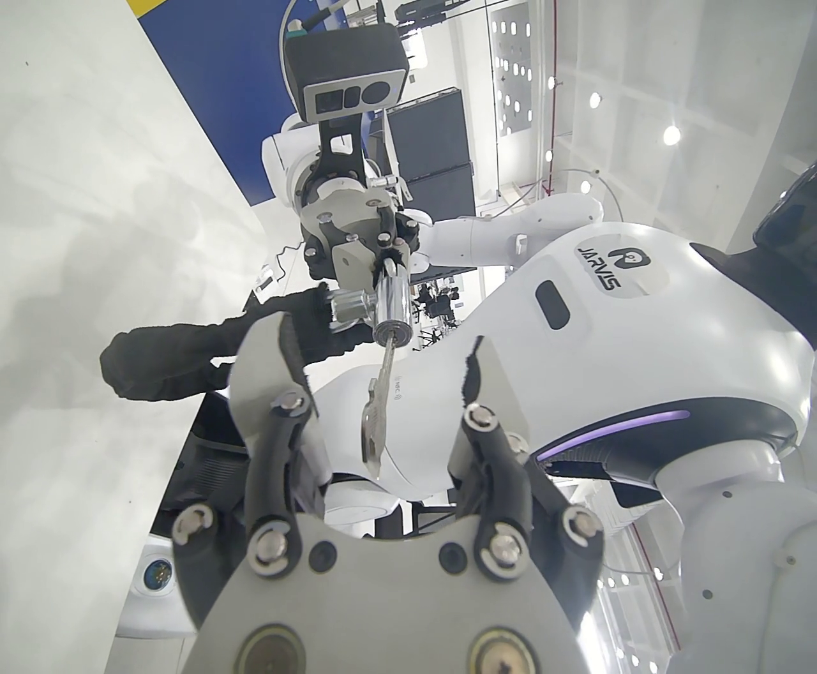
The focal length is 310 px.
How wide is the silver cylinder located at [392, 309], so I know how far to open the claw? -> ~1.6 centimeters
